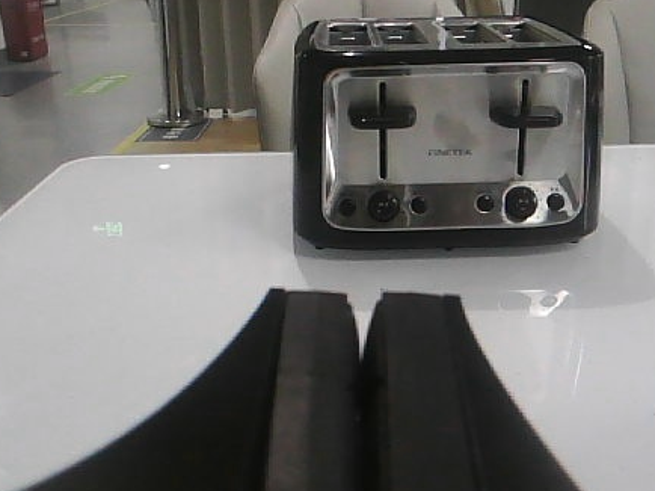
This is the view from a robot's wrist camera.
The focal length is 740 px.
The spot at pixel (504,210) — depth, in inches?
24.0 inches
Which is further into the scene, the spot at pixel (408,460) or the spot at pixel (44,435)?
The spot at pixel (44,435)
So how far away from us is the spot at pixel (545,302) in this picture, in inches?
21.6 inches
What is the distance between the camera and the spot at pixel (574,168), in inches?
23.7 inches
